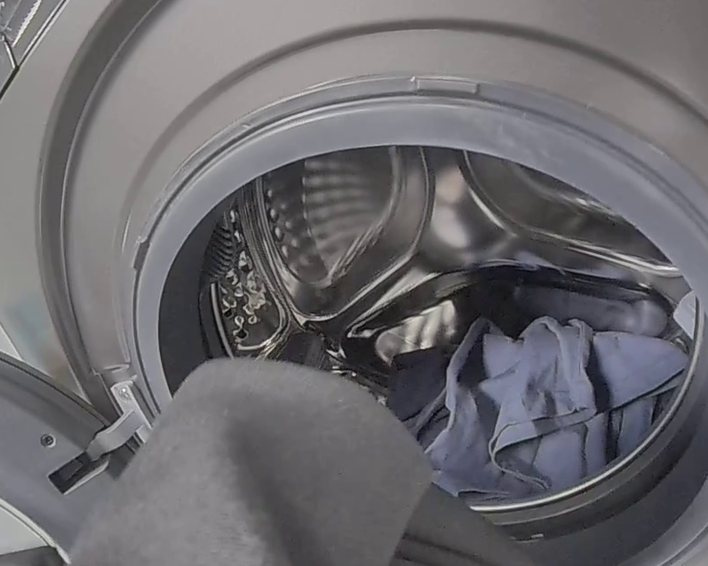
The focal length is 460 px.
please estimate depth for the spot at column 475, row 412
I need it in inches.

The spot at column 475, row 412 sits about 15.7 inches away.

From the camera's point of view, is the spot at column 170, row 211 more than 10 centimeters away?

yes

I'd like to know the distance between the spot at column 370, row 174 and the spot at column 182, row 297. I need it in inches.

Straight line: 10.6 inches.

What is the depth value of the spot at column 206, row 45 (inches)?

The depth is 6.2 inches.

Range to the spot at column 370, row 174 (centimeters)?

46.3 centimeters, roughly.

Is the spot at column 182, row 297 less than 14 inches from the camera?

yes

